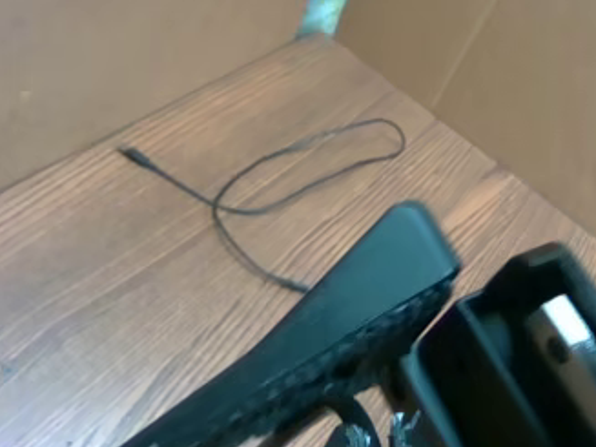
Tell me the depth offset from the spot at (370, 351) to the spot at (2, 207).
52.8 centimetres
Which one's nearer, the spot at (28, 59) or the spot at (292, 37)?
The spot at (28, 59)
